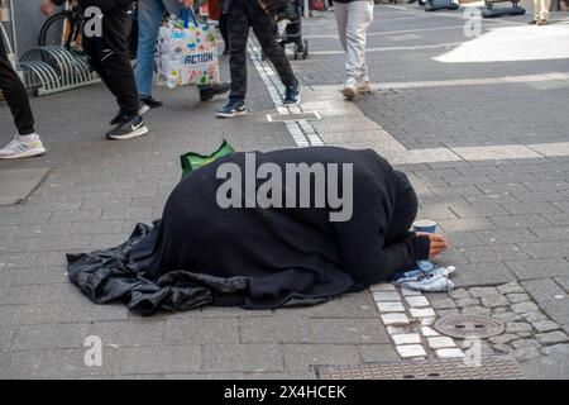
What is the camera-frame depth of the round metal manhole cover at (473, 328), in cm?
392.0
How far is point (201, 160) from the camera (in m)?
5.039
